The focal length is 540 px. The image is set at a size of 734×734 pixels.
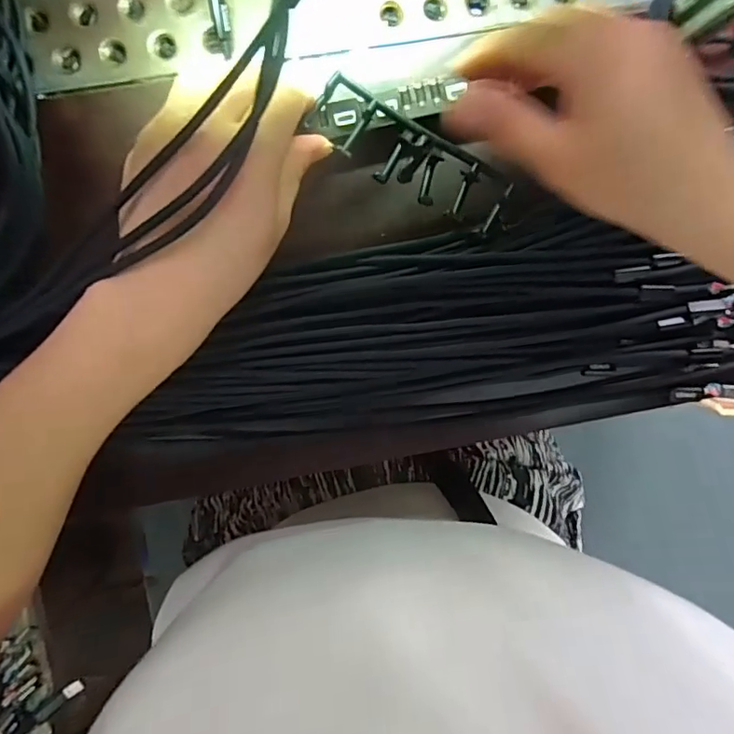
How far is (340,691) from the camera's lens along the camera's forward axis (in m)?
0.213

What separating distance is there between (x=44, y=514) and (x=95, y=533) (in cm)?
53.6

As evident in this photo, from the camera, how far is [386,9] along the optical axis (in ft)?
0.930

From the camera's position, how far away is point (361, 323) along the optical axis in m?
0.303

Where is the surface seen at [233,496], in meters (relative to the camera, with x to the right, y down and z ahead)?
(-0.116, 0.112, 0.499)

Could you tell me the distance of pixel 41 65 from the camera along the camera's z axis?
284mm

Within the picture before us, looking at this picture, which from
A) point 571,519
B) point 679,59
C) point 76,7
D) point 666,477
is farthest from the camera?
point 666,477

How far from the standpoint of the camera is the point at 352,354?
0.312m

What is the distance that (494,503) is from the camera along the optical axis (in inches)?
17.18

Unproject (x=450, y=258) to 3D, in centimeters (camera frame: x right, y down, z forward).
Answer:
(4.6, -5.9, 28.7)

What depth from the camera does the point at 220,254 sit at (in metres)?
0.233

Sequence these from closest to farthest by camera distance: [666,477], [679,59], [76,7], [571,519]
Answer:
[679,59] → [76,7] → [571,519] → [666,477]

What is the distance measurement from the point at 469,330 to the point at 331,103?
0.140 m

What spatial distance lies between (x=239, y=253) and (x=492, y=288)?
13.5 cm

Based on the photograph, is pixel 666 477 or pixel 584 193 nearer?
pixel 584 193

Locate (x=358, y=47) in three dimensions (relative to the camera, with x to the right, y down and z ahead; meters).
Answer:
(-0.004, -0.175, 0.285)

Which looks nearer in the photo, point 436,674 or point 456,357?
point 436,674

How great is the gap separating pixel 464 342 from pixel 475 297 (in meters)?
0.027

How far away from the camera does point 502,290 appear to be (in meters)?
0.290

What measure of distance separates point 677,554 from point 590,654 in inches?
49.31

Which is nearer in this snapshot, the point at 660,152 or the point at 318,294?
the point at 660,152

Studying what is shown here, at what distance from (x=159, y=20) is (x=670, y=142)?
0.850 ft

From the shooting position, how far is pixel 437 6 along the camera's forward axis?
28.2cm
